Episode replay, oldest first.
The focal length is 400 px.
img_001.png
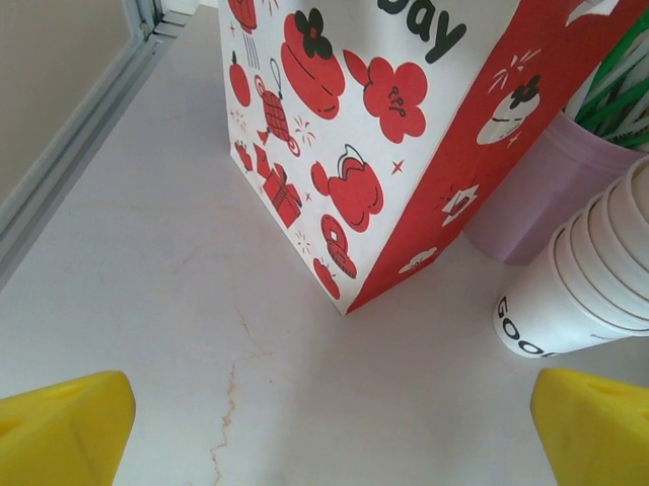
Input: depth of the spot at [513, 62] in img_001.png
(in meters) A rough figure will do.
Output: 0.16
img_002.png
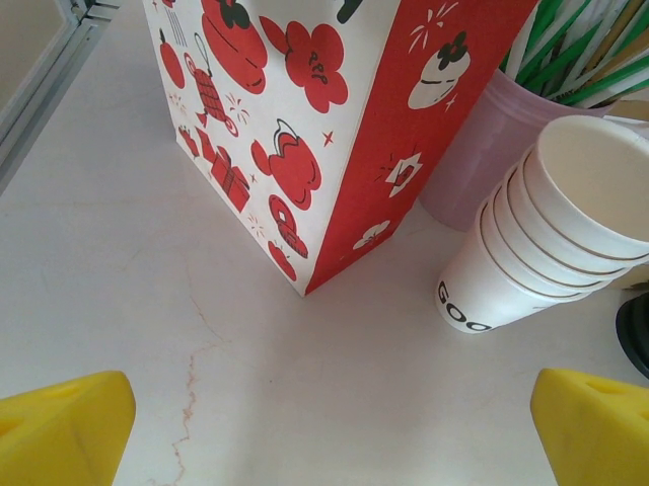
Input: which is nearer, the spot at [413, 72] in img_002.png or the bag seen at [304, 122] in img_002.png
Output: spot at [413, 72] in img_002.png
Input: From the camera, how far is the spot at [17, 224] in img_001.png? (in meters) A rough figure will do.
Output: 0.36
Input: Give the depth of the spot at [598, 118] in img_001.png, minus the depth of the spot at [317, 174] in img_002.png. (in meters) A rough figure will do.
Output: 0.11
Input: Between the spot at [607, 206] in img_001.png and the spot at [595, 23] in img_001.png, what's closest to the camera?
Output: spot at [595, 23] in img_001.png
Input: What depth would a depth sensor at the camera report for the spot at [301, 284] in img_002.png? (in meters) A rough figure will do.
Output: 0.32
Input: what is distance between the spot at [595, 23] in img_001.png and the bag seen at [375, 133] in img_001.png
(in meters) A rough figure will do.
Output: 0.10
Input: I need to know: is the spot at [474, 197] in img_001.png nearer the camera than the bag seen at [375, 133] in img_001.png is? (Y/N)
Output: N.
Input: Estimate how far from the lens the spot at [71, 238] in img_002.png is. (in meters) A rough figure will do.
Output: 0.33
